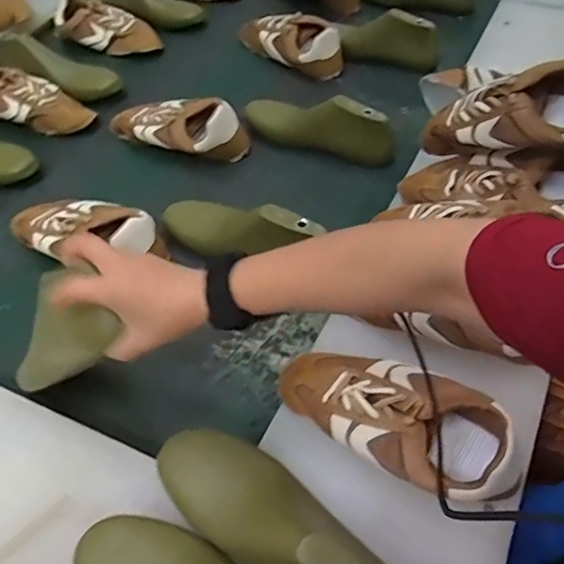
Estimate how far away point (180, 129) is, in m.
0.81
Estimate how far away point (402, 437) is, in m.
0.45
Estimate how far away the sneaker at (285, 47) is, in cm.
99.3
